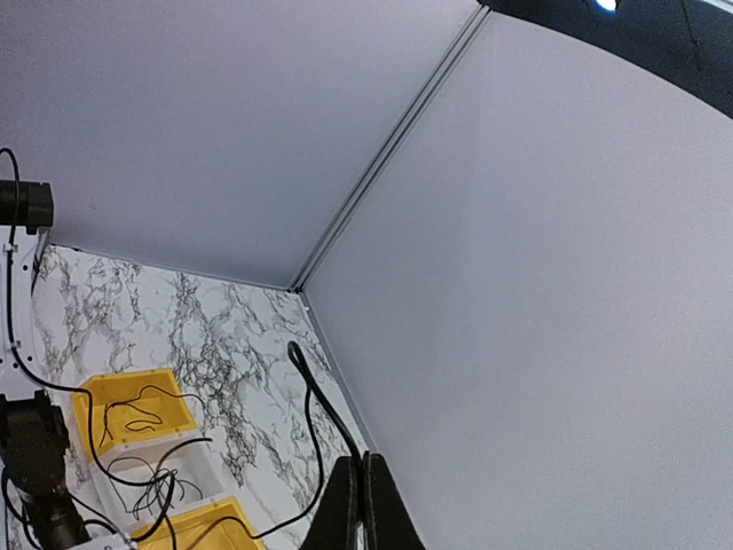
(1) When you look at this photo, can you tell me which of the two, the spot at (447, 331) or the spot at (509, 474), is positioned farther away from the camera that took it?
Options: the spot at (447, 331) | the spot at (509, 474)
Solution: the spot at (447, 331)
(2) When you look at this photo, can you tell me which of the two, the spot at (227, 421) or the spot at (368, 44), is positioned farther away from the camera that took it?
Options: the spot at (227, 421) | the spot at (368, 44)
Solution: the spot at (368, 44)
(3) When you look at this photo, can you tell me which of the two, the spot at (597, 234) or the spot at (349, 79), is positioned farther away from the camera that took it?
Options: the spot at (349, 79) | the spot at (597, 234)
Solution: the spot at (349, 79)
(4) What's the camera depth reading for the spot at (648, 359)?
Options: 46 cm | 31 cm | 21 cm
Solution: 46 cm
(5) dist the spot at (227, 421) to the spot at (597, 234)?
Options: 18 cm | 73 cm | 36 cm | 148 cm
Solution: 73 cm
